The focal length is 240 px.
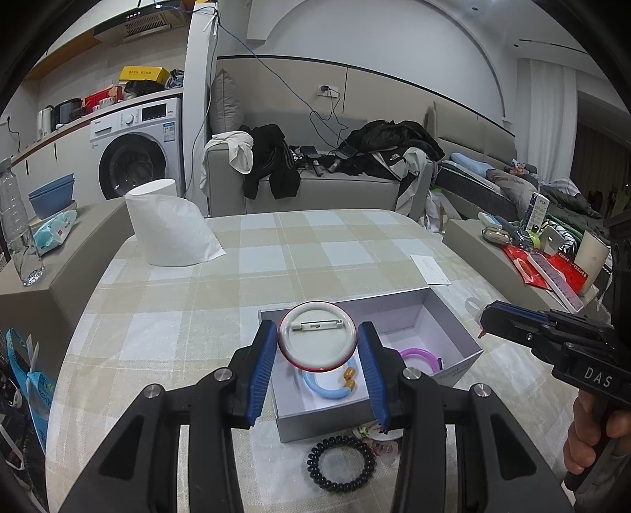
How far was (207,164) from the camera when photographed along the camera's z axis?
99.6 centimetres

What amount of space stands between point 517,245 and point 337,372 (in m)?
0.496

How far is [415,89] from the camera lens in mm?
1603

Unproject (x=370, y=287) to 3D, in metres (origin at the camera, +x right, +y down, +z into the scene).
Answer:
(0.078, 0.026, 0.338)

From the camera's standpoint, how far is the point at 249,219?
1.623 ft

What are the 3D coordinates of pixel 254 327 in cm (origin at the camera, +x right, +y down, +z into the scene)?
(-6.8, 6.5, 26.1)

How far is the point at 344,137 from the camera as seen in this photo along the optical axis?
1.569m

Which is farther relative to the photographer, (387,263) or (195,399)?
(387,263)

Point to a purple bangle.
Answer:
[421,353]

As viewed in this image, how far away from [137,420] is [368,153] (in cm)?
157.8

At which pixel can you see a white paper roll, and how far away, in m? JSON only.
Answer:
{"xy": [170, 225], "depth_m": 0.317}

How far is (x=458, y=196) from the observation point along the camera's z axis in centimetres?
170.2

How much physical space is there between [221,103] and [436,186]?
1.828m

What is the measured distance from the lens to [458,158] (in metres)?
1.780

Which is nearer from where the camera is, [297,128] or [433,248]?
[433,248]

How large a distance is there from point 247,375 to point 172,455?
0.134 feet

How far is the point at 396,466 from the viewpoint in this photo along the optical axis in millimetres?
141

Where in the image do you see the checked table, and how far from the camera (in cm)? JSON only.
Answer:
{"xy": [276, 253], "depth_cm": 39.4}

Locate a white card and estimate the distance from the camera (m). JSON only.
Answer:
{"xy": [430, 268], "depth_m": 0.392}

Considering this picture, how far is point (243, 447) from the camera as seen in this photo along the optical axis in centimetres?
15.0

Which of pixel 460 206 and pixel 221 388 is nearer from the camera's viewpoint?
pixel 221 388

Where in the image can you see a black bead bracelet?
(341, 464)

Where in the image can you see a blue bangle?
(323,392)
